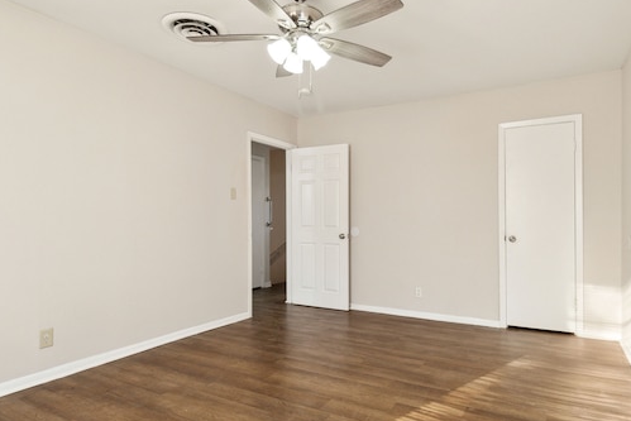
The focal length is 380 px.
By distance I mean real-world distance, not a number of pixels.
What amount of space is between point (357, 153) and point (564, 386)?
132 inches

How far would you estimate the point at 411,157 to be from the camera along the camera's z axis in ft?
14.9

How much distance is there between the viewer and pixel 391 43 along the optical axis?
3125mm

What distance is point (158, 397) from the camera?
248 centimetres

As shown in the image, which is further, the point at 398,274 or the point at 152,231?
the point at 398,274

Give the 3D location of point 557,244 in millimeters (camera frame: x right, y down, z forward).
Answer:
(2437, 346, 3698)

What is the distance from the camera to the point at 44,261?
9.26 ft

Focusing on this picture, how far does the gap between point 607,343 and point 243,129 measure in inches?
170

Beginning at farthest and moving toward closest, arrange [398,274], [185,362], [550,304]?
1. [398,274]
2. [550,304]
3. [185,362]

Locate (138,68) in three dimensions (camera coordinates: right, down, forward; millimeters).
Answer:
(-1515, -1213, 3490)

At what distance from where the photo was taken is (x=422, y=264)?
442 cm

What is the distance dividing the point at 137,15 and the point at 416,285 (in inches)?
145

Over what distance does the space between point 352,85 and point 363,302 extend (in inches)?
102

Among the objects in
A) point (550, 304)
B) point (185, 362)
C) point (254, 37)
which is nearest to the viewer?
point (254, 37)

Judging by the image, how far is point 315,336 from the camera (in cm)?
372

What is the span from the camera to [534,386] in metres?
2.47

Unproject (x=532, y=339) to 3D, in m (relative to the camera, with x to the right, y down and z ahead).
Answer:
(2.10, 1.24, 3.50)

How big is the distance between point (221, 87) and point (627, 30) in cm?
362

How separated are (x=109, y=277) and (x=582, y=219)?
4.32m

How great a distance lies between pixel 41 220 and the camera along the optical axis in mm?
2819

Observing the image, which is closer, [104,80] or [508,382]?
[508,382]

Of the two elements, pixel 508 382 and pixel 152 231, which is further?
pixel 152 231

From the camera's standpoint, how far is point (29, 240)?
9.04 ft
